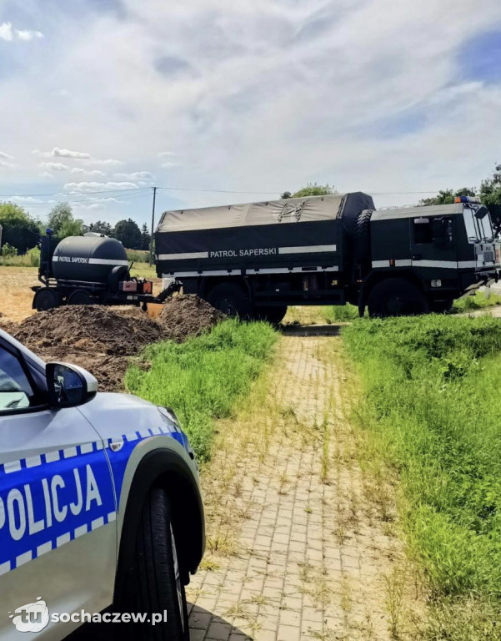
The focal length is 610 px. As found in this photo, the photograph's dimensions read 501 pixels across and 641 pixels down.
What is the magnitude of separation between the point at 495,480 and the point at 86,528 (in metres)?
3.82

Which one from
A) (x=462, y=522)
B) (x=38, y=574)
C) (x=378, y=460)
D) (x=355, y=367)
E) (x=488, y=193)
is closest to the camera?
(x=38, y=574)

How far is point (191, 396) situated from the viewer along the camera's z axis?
7.29 m

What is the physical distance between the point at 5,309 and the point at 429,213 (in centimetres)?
1566

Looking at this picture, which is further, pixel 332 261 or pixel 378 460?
pixel 332 261

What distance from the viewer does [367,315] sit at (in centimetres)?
1647

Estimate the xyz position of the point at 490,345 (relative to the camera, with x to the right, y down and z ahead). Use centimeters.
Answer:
(439, 45, 1120)

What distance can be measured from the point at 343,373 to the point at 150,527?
822 cm

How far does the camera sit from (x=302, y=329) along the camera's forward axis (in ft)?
58.5

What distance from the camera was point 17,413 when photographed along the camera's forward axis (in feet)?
6.57

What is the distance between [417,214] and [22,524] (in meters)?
14.5

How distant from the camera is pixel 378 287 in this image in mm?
15836

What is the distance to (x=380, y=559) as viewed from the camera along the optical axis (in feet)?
13.1

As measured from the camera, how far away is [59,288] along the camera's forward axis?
1989 centimetres

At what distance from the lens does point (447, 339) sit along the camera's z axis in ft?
36.2

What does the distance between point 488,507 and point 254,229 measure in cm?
1290

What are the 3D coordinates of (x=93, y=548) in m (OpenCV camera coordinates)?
(-0.54, 0.79, 2.12)

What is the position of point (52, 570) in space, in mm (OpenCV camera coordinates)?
(-615, 774, 1900)

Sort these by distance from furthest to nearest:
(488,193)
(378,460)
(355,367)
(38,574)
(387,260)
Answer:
(488,193) > (387,260) > (355,367) > (378,460) > (38,574)

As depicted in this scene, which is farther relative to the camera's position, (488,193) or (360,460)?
(488,193)

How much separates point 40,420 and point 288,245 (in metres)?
14.6

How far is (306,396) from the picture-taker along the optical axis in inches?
340
